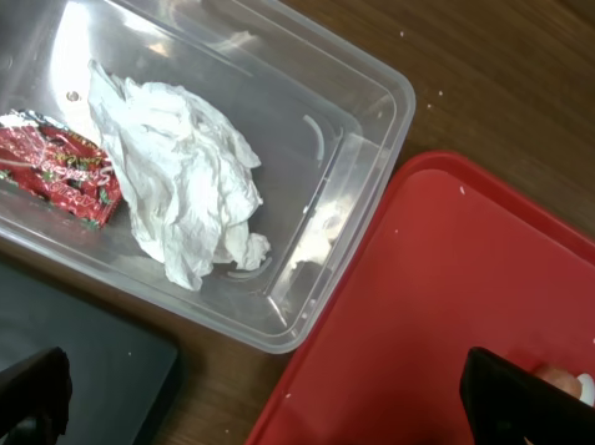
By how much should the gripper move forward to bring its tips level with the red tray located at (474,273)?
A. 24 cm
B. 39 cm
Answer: A. 24 cm
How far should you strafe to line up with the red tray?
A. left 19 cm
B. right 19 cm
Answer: B. right 19 cm
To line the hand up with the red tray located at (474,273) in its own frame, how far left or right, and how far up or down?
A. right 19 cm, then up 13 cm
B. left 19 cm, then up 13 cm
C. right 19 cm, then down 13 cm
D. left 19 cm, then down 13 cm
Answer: C. right 19 cm, then down 13 cm
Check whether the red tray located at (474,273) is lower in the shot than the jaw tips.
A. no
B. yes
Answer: A. no
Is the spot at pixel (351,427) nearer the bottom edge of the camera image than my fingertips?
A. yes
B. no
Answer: A. yes
